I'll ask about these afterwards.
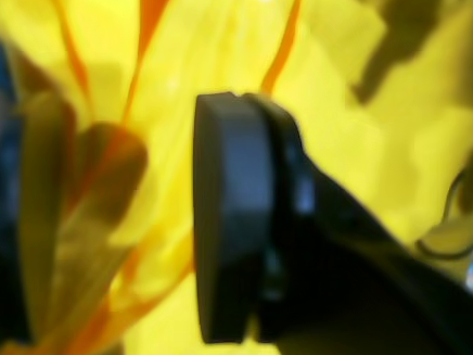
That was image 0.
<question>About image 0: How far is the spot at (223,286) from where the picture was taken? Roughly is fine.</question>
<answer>0.09 m</answer>
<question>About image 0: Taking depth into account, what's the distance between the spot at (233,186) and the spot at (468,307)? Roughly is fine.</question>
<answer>0.03 m</answer>
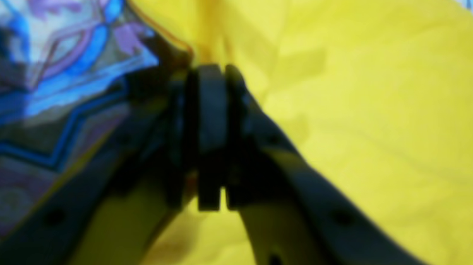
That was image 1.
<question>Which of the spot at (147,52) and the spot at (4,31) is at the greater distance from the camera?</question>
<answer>The spot at (147,52)</answer>
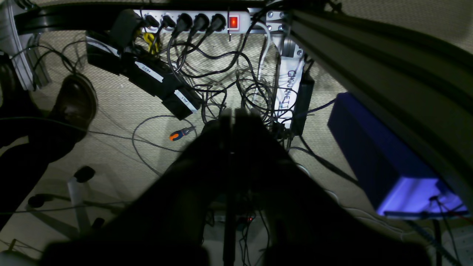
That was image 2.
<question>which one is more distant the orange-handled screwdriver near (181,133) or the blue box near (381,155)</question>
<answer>The orange-handled screwdriver</answer>
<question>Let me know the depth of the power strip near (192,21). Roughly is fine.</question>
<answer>0.51 m</answer>
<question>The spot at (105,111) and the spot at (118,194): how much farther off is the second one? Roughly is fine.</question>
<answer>0.29 m</answer>
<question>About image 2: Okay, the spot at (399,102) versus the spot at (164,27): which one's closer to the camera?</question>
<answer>The spot at (399,102)</answer>
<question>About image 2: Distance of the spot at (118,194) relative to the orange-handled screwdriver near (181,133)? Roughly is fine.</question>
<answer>0.59 m</answer>
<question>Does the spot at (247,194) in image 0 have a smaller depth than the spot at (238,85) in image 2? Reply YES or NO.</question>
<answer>YES</answer>
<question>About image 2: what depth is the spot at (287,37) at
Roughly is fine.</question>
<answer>0.55 m</answer>
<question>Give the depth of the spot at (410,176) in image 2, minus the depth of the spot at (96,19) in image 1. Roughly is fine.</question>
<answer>0.02 m</answer>
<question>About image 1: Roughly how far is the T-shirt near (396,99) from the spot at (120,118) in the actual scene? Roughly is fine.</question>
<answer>0.14 m</answer>
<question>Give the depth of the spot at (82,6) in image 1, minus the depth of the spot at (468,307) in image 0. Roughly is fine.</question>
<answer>0.03 m</answer>
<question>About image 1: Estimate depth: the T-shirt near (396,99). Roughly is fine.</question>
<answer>0.18 m</answer>
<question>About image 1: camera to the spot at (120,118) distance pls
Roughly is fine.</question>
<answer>0.12 m</answer>
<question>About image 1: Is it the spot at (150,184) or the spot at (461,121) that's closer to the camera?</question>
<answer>The spot at (150,184)</answer>
